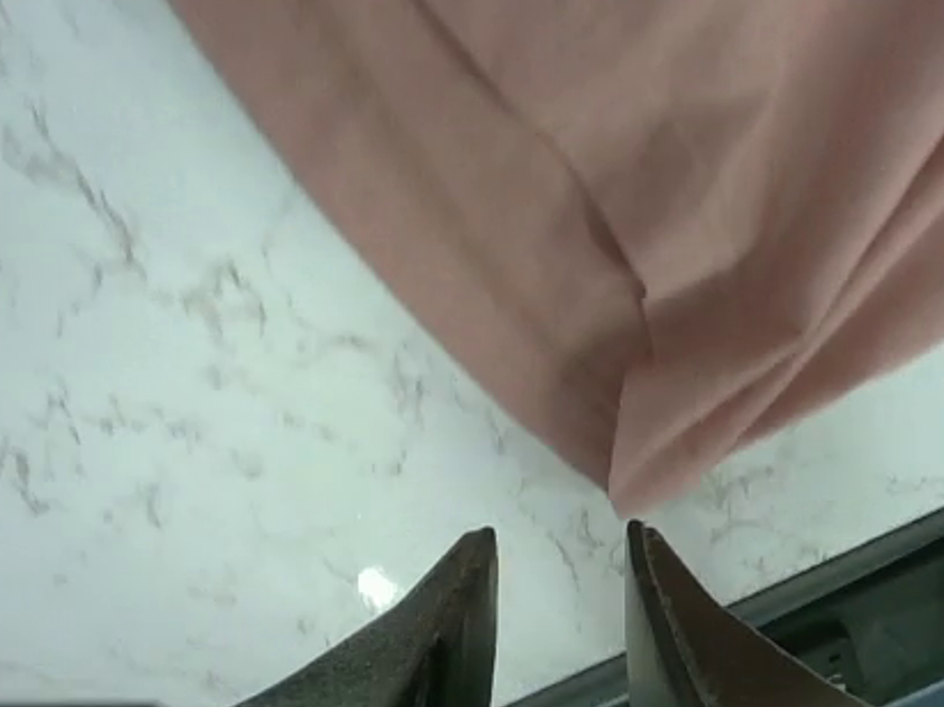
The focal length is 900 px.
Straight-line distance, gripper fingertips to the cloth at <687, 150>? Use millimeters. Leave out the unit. 111
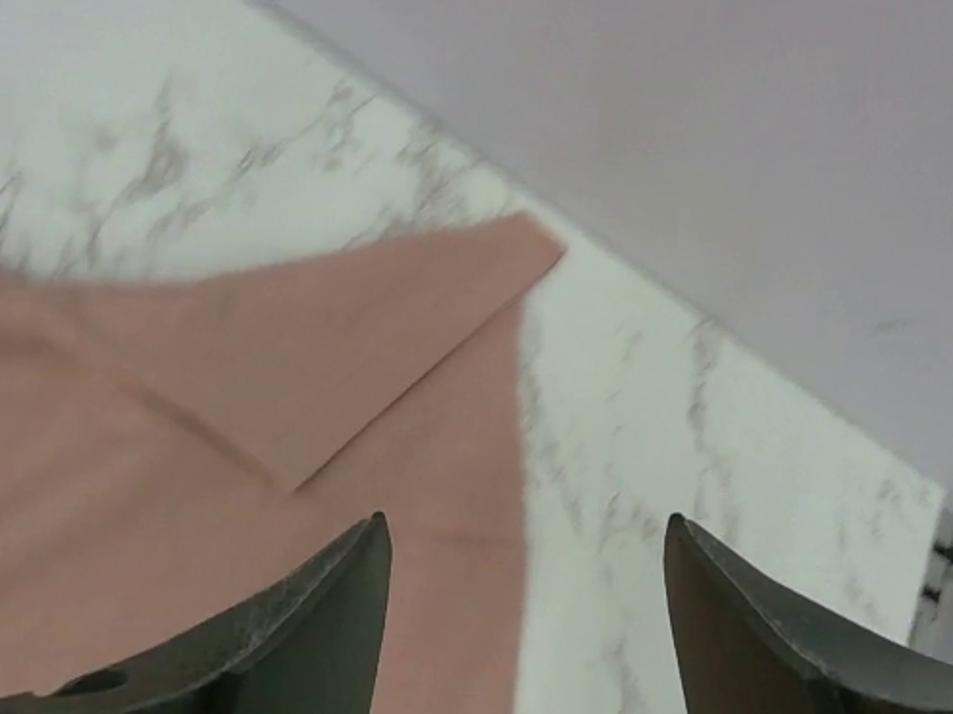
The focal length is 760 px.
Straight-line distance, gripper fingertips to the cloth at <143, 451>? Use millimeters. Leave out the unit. 188
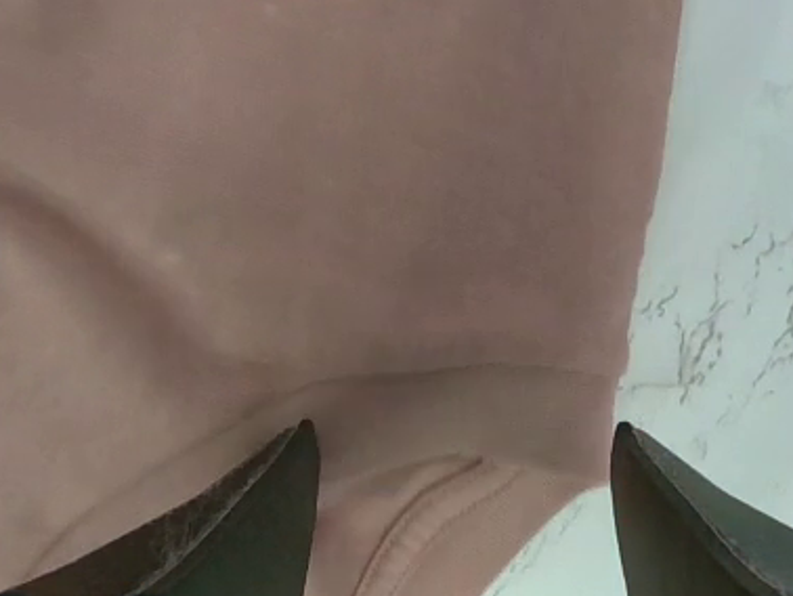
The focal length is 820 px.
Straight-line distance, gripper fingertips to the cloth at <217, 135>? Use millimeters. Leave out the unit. 68
